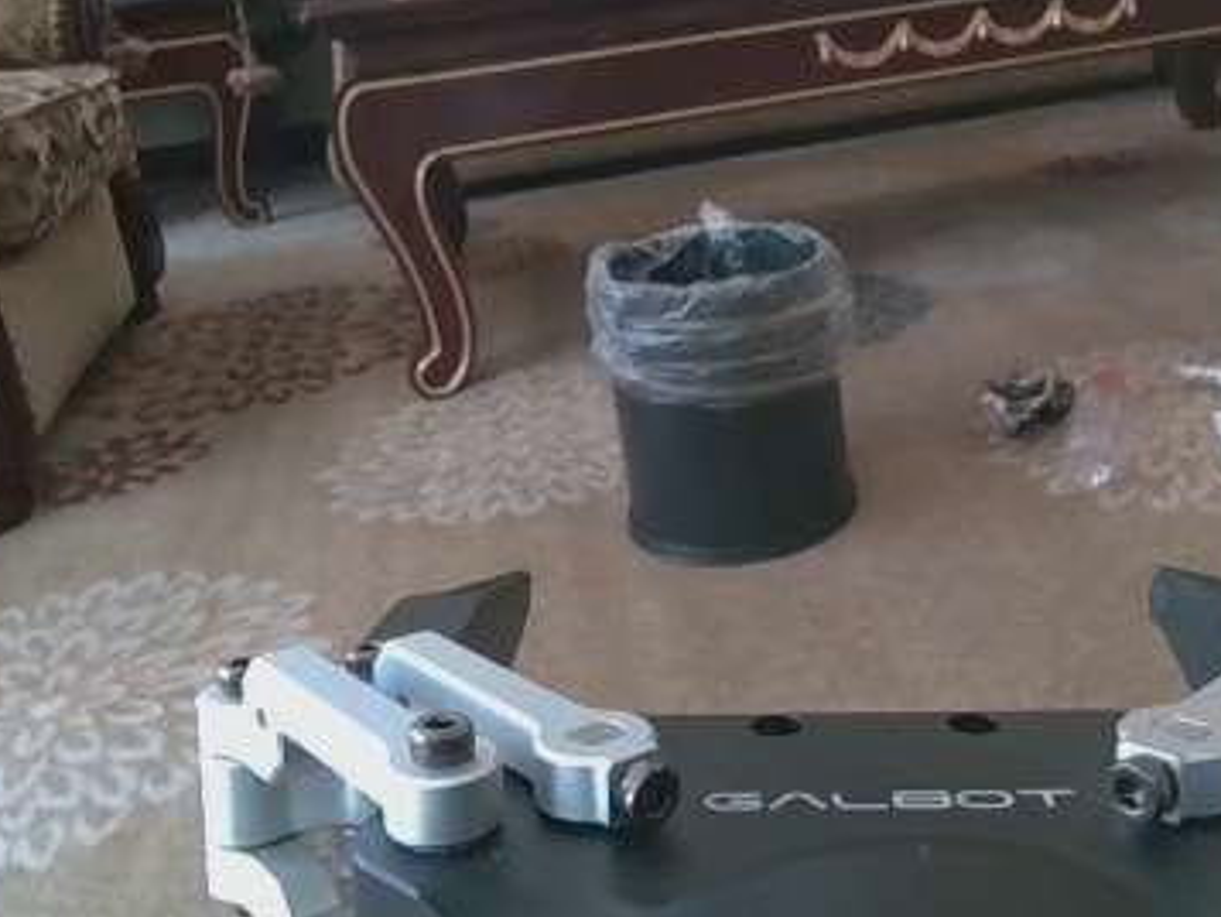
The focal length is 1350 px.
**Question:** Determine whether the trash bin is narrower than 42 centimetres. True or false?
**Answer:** true

